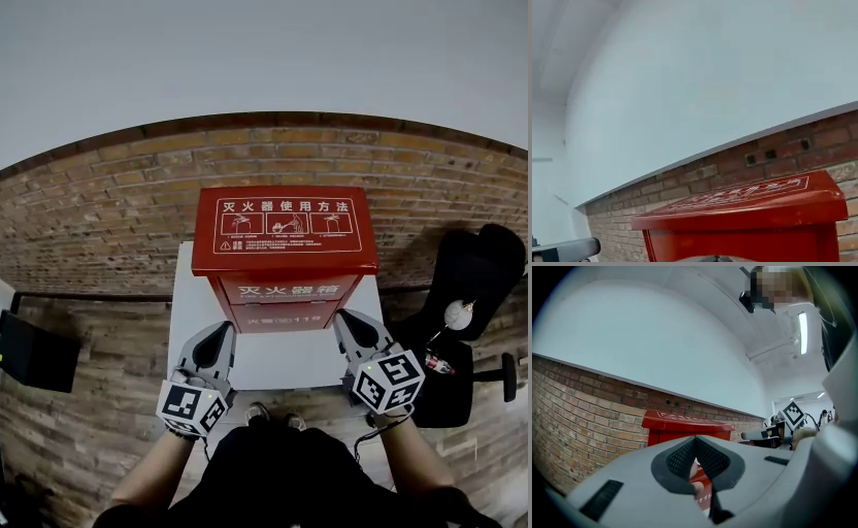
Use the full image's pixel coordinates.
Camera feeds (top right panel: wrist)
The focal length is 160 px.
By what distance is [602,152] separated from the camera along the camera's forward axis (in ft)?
3.635

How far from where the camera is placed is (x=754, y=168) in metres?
0.551

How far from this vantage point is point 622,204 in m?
1.133

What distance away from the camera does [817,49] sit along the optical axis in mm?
368

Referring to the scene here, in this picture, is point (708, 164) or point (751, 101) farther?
point (708, 164)

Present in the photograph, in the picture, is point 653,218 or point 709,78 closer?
point 653,218

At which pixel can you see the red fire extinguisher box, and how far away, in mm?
(754,221), 141 mm

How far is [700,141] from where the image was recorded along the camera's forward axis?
56.2 cm

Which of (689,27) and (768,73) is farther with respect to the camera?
(689,27)

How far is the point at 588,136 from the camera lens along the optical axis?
4.473 feet

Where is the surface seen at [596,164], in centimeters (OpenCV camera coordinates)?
(-76.3, 22.8, 117.0)

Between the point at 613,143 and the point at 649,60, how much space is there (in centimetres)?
53.3

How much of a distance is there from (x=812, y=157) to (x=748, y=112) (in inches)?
10.13

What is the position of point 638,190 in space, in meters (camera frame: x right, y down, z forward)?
(-0.378, 0.373, 1.001)

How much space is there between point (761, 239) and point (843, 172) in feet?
1.447

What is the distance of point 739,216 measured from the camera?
152 mm

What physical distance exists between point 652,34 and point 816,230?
3.512 ft

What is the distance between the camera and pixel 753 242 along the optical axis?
142 mm
